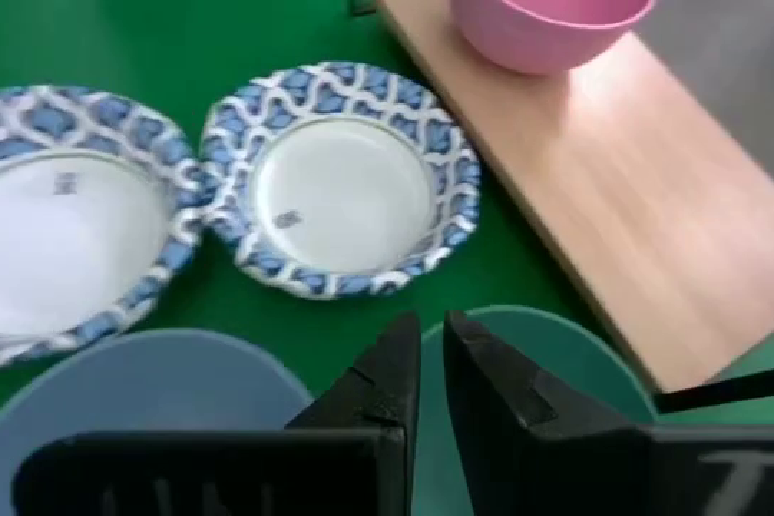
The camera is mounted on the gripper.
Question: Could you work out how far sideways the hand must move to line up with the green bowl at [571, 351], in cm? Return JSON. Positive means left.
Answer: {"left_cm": -8.3}

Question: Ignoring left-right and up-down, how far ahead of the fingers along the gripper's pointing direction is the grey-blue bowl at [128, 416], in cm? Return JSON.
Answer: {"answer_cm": 9.3}

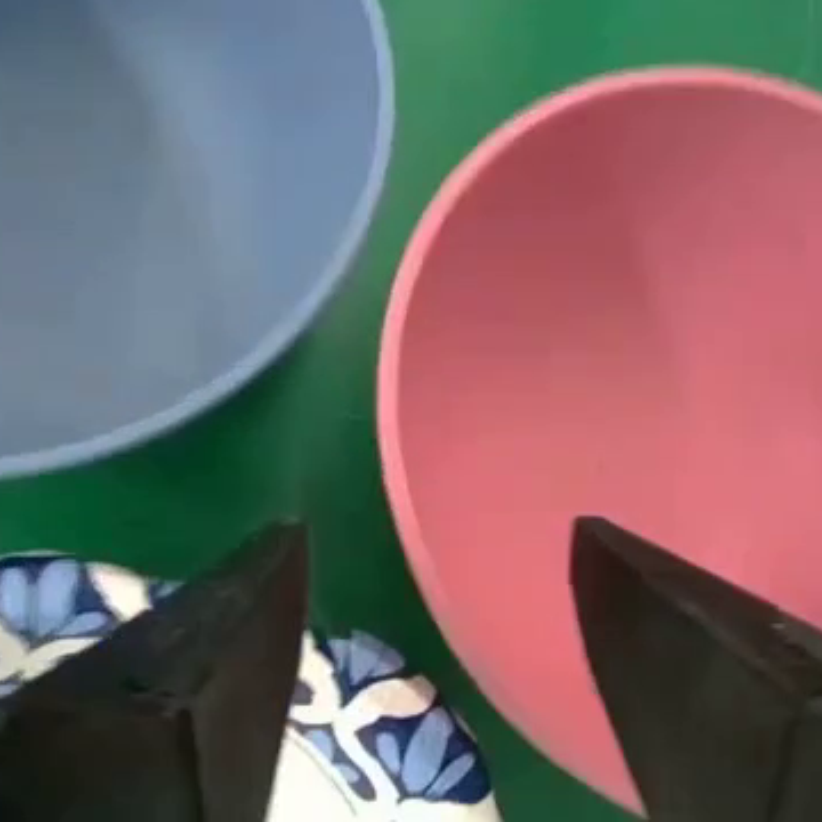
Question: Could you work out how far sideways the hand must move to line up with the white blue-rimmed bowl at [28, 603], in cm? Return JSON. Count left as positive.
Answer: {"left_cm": 7.3}

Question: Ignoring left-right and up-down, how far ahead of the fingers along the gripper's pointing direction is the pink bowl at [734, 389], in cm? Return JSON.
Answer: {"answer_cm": 10.0}

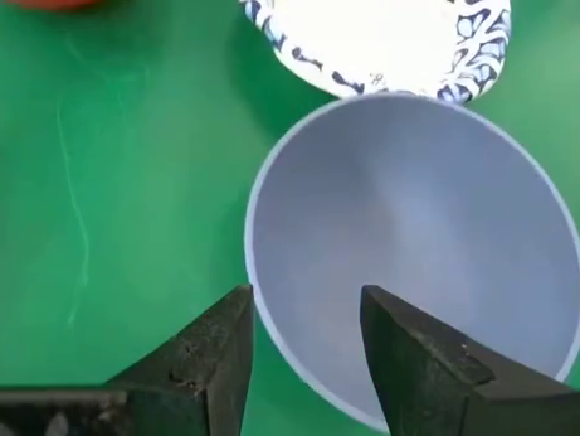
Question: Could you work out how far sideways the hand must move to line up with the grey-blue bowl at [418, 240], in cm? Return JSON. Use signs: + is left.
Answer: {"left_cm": -7.3}

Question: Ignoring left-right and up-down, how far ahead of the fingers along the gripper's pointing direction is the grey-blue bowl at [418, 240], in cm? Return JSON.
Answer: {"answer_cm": 11.9}

